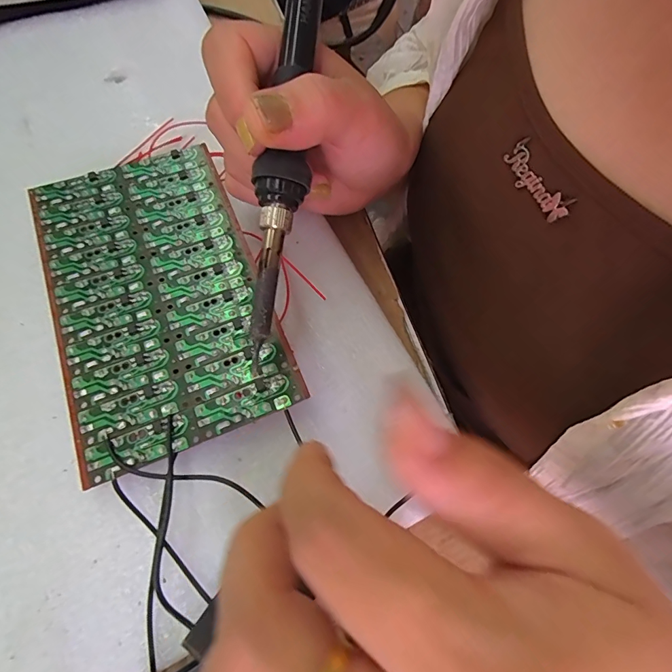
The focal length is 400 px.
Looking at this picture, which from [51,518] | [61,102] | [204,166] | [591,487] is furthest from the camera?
[61,102]

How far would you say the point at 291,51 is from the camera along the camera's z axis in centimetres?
15.4

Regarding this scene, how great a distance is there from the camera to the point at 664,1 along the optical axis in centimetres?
14.4

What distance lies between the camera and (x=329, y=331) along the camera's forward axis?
0.673ft

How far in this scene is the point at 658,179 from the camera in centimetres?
15.1

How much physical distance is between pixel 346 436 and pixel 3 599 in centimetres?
14.2

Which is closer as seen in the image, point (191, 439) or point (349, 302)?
point (191, 439)

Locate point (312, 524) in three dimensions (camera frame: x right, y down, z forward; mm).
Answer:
(-5, 38, 82)

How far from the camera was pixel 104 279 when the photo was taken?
191mm

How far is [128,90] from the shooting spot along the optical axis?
266 millimetres

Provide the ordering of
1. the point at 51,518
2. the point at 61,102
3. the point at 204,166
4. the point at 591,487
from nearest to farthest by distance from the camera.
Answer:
1. the point at 51,518
2. the point at 591,487
3. the point at 204,166
4. the point at 61,102

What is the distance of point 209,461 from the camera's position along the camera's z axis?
0.580ft

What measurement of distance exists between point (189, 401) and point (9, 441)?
0.08 meters

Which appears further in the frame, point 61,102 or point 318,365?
point 61,102

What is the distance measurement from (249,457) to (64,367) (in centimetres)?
8.9

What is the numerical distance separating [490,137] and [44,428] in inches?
9.87

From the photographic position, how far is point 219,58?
148 millimetres

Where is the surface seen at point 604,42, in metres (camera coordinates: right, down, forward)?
(0.107, -0.117, 0.160)

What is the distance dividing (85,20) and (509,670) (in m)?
0.41

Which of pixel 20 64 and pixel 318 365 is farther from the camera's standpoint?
pixel 20 64

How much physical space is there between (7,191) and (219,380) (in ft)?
0.58

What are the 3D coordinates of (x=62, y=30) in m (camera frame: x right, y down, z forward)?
(-0.195, -0.218, 0.280)

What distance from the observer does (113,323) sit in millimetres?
184
